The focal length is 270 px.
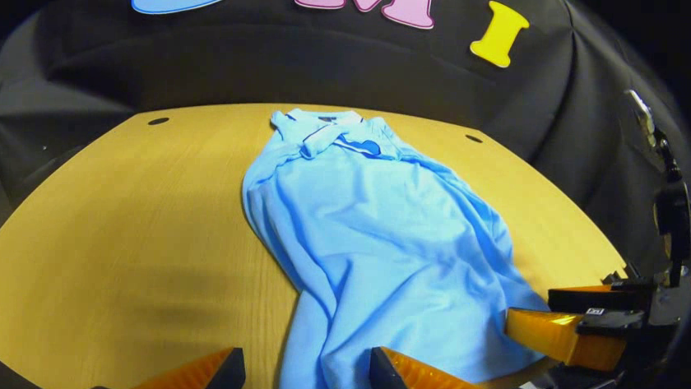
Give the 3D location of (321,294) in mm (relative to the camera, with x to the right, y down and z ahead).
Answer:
(-15, 77, 166)

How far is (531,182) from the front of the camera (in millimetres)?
507

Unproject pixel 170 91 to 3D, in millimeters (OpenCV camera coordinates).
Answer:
(-437, -334, 535)

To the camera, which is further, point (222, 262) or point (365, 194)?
point (365, 194)

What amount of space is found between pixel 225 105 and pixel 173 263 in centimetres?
57.3

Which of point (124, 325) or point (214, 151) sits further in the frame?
point (214, 151)

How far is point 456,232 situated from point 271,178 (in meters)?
0.217

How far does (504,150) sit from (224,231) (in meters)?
0.783

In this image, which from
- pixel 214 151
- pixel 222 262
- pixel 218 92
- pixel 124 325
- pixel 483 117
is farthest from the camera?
pixel 483 117

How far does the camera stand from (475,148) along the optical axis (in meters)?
0.598

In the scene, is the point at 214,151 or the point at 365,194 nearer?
the point at 365,194

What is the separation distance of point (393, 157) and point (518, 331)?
320 millimetres

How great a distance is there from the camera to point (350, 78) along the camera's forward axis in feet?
2.067

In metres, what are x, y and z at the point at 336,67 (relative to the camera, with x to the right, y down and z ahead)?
(-0.010, -0.368, 0.601)

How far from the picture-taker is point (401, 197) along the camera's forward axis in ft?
0.995

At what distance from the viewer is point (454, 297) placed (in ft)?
0.596

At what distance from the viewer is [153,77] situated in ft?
1.577

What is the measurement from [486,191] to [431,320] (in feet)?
1.021

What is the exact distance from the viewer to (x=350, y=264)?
0.194 meters

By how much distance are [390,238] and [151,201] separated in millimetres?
255

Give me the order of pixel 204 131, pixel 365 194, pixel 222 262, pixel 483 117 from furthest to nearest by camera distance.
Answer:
1. pixel 483 117
2. pixel 204 131
3. pixel 365 194
4. pixel 222 262

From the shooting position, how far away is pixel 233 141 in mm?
397

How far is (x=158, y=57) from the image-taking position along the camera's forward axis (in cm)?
44.0
